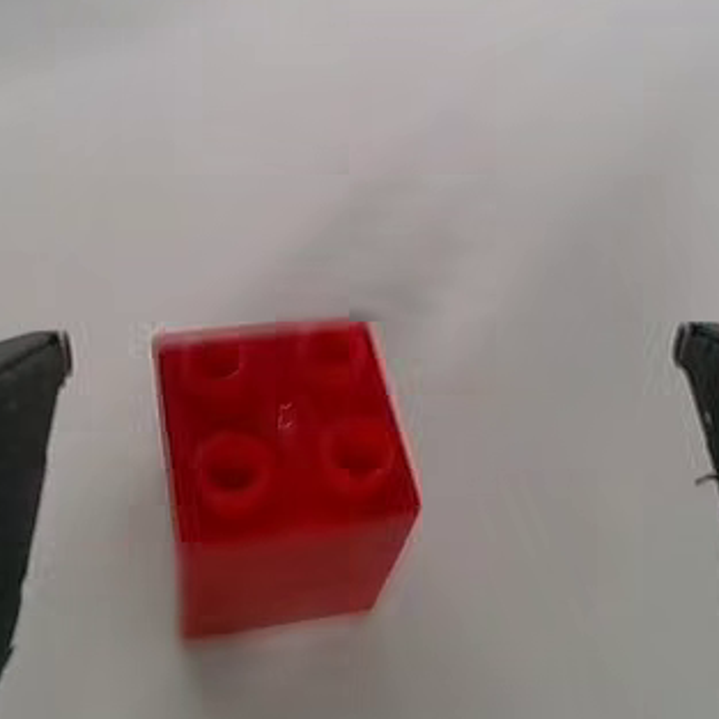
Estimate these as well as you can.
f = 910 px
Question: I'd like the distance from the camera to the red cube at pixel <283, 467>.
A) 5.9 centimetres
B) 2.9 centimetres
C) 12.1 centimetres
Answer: C

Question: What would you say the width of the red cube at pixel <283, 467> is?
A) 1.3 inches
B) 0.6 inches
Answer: A

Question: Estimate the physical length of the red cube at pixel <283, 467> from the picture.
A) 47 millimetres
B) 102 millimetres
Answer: A

